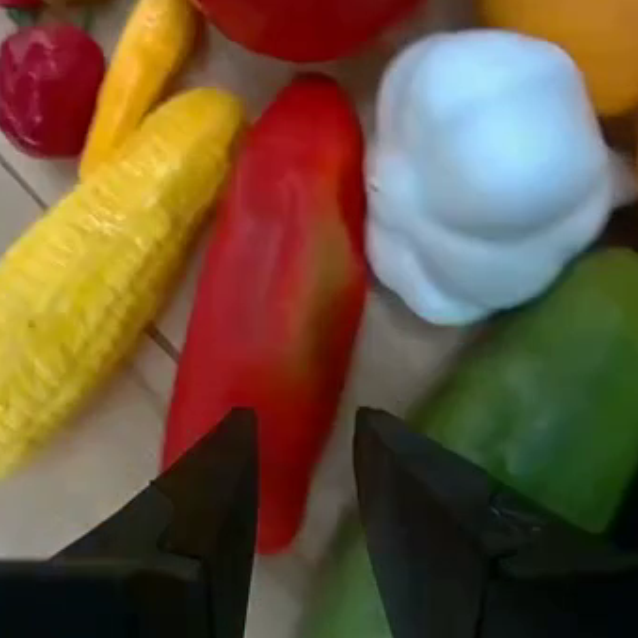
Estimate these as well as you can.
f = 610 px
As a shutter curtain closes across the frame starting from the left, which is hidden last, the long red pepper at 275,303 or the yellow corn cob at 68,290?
the long red pepper
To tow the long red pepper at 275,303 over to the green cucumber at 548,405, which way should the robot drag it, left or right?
right
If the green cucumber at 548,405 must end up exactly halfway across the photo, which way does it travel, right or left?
left
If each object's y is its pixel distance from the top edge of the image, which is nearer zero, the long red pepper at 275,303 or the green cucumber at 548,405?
the long red pepper
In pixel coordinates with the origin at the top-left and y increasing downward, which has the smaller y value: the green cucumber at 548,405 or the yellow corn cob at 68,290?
the yellow corn cob
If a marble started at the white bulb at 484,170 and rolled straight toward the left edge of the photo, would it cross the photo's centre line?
yes
